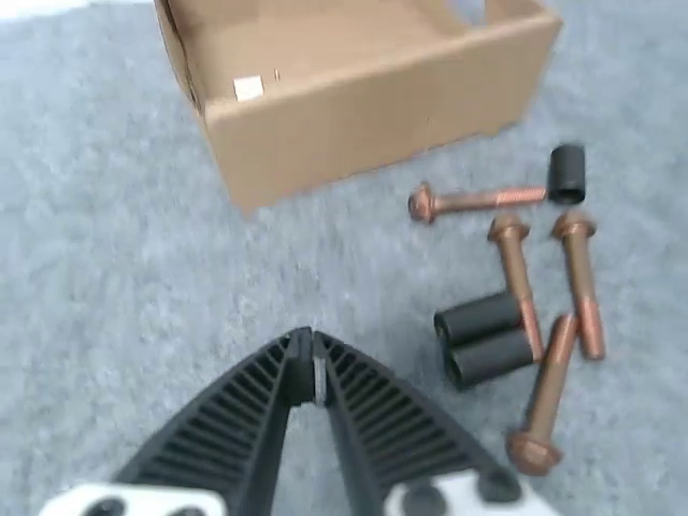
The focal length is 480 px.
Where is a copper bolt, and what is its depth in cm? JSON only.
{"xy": [574, 228], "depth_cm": 24.4}
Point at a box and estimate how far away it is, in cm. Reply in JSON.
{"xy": [349, 86], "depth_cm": 22.9}
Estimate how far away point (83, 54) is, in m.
0.357
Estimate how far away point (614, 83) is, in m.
0.325
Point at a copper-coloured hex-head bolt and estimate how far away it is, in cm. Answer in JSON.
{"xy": [533, 454], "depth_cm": 18.6}
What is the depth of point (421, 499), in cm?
7.4
